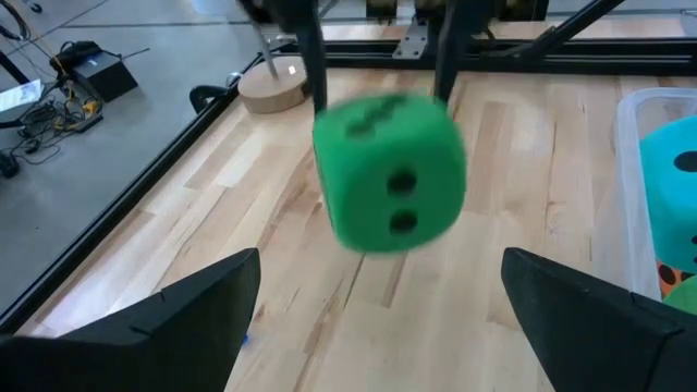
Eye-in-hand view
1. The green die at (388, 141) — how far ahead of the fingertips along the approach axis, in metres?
0.077 m
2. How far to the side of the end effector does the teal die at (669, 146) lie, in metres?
Right 0.192 m
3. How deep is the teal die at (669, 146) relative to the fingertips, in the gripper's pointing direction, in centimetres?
12.4 cm
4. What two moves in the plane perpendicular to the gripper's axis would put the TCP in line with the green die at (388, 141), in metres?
Right 0.008 m; up 0.023 m
